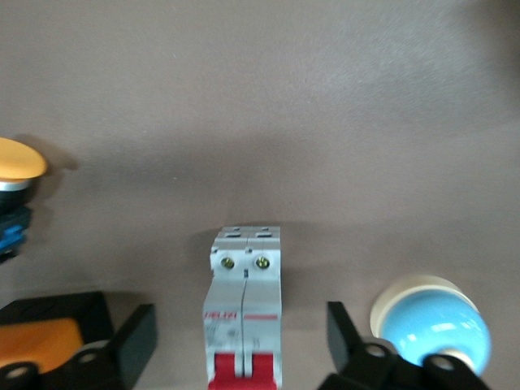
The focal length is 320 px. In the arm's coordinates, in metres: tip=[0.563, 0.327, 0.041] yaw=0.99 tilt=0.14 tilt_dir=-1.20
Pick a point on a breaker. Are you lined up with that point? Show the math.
Breaker: at (244, 314)
Going straight down, the gripper lands at: (241, 310)
Gap right in the image ≈ 0.005 m
Gap up in the image ≈ 0.012 m
Image right, in the arm's axes = (cos(yaw), sin(yaw)) = (cos(0.99), sin(0.99)) = (0.549, 0.836)
Image up, in the arm's axes = (-sin(yaw), cos(yaw)) = (-0.836, 0.549)
Move = gap right * image right + gap up * image up = 0.005 * (0.549, 0.836) + 0.012 * (-0.836, 0.549) = (-0.007, 0.011) m
New position = tip + move = (0.563, 0.327) + (-0.007, 0.011) = (0.556, 0.338) m
Distance to move = sqrt((-0.007)^2 + 0.011^2) = 0.013 m
Lined up (within 0.02 m)? 0.013 < 0.02, so yes
